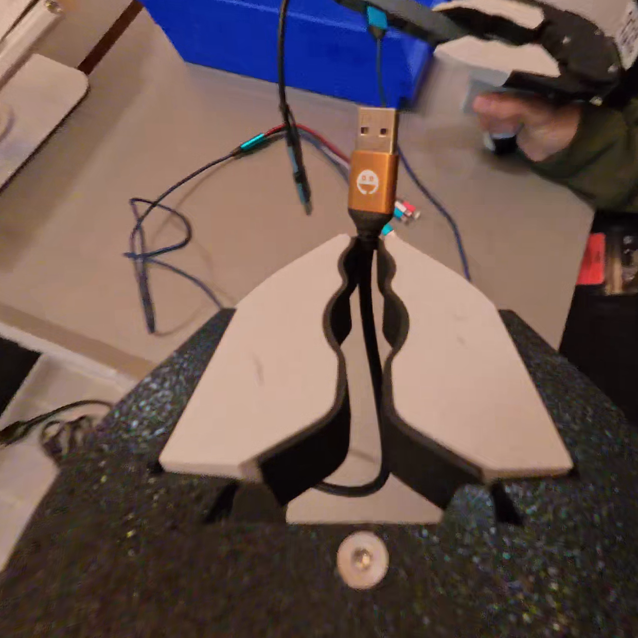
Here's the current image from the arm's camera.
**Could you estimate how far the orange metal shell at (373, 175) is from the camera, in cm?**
around 12.1 cm

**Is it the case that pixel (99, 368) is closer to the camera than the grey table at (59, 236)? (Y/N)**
Y

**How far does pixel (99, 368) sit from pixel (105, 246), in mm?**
around 177 mm

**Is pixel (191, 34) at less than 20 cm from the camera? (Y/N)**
N

